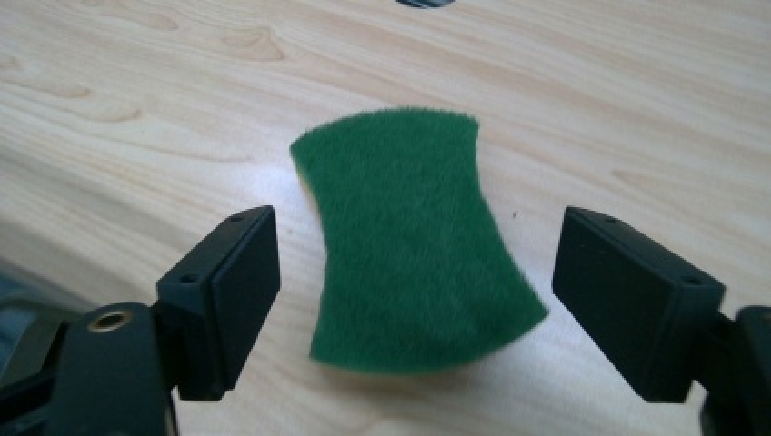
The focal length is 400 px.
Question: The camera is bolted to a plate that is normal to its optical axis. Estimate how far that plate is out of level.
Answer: roughly 25 degrees

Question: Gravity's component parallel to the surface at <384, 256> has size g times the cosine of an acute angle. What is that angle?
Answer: roughly 87 degrees

